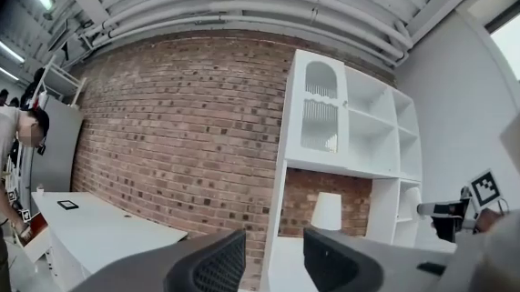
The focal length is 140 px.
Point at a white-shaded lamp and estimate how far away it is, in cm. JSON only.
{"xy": [326, 217], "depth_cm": 60.8}
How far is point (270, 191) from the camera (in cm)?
86.6
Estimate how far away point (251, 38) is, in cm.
103.3
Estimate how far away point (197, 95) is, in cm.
90.3
